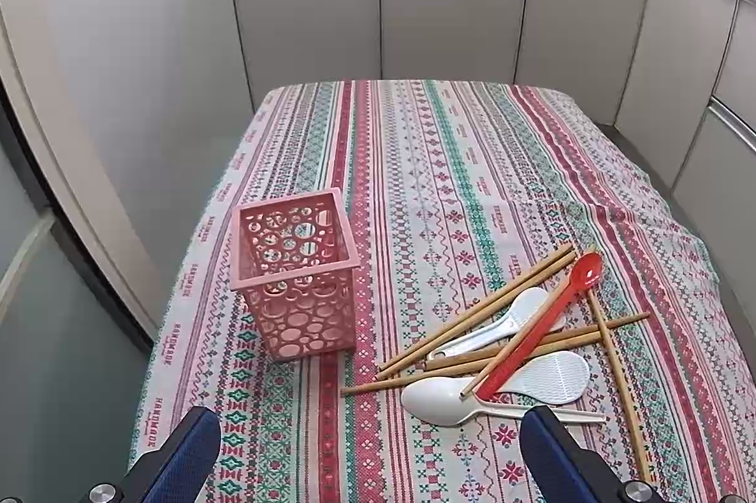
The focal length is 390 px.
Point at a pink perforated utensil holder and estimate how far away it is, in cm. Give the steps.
Location: (294, 253)
Endpoints: (281, 198), (310, 354)
Size in pixels = √((310 − 281)² + (354 − 198)²) = 159 px
Actual size ≈ 11.8 cm
Distance from the camera = focal length × actual size / size in pixels = 390 × 11.8 / 159 = 28.9 cm
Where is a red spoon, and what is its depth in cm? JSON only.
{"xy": [588, 270], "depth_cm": 32.5}
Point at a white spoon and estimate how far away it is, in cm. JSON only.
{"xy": [531, 299], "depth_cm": 32.5}
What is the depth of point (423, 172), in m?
0.459
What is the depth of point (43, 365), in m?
0.232
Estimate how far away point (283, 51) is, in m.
0.935
